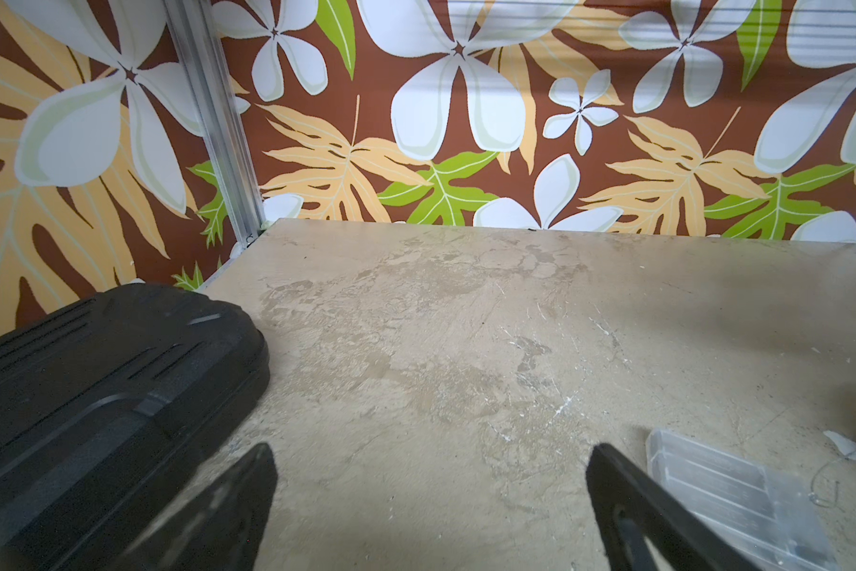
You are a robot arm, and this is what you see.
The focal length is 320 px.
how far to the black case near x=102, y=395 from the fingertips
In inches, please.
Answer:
Around 7.3 in, I'd say.
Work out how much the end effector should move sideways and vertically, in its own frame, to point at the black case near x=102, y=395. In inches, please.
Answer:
Move 6.8 in to the left and 1.4 in down.
